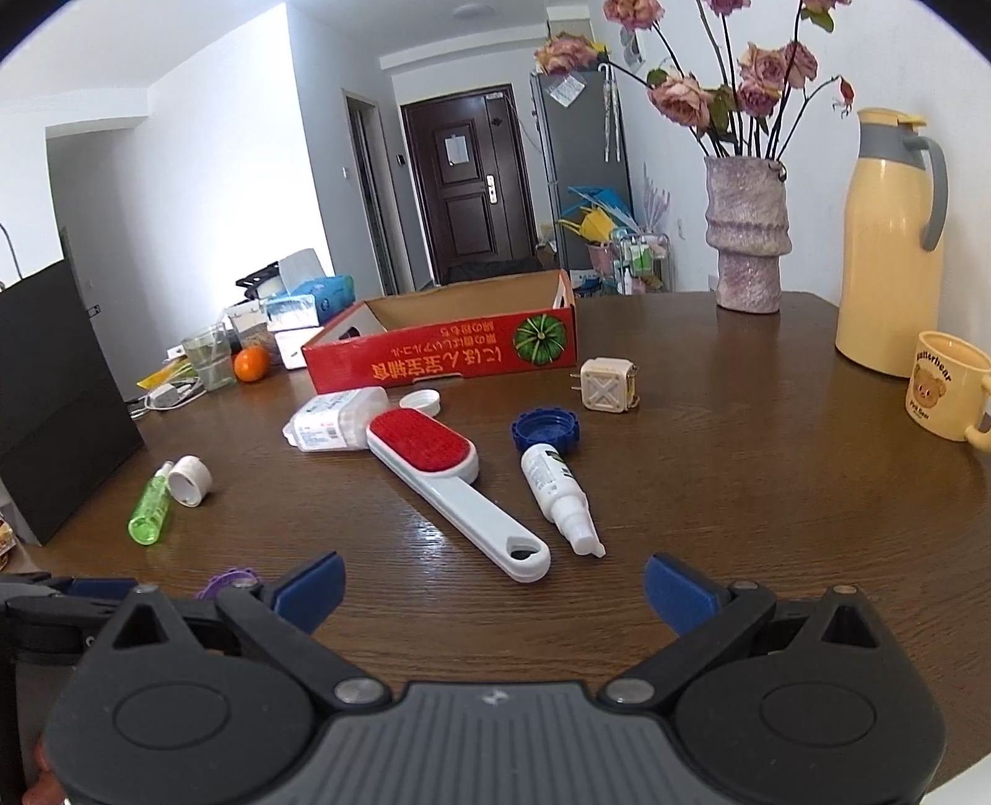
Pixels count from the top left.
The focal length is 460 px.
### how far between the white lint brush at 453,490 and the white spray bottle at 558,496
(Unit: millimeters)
74 millimeters

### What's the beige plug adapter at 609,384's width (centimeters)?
5.0 centimeters

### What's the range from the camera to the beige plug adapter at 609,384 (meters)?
0.395 meters

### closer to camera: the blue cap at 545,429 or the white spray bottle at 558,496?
the white spray bottle

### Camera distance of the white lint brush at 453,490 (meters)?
0.312 meters

